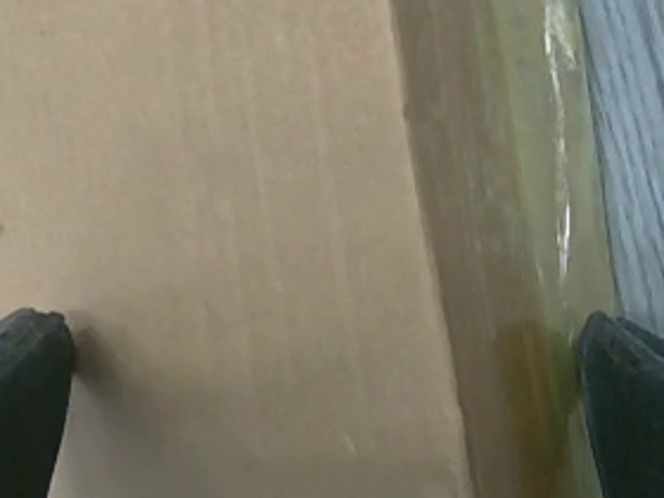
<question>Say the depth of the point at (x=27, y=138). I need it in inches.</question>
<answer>6.3 in</answer>
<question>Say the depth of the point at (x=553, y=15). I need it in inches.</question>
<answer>6.3 in</answer>
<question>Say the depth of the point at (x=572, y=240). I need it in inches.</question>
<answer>6.1 in</answer>
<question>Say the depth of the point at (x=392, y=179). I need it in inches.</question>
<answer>4.9 in</answer>
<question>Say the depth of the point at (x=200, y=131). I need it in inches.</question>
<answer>5.5 in</answer>
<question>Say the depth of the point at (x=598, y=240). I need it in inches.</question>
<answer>6.3 in</answer>
